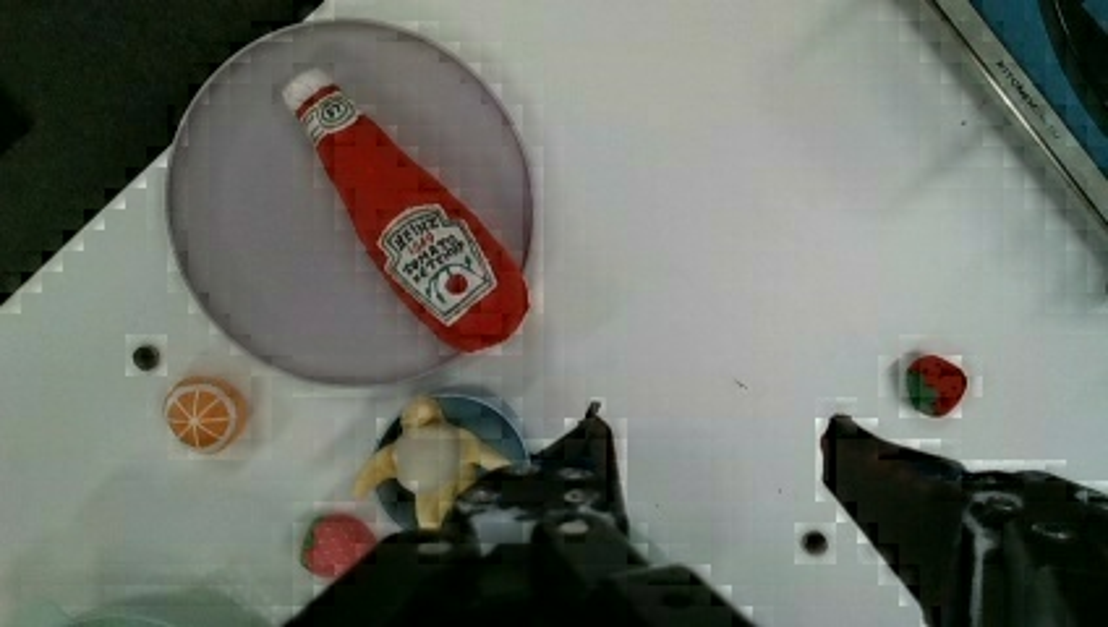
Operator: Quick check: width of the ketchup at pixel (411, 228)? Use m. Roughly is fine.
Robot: 0.06 m
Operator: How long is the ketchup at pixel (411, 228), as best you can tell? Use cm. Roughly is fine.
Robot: 20 cm
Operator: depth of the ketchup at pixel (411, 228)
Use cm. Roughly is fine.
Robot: 47 cm
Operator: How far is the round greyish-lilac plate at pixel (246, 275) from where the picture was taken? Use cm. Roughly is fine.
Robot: 54 cm
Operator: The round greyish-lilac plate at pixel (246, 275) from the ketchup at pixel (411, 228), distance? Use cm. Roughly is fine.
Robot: 14 cm
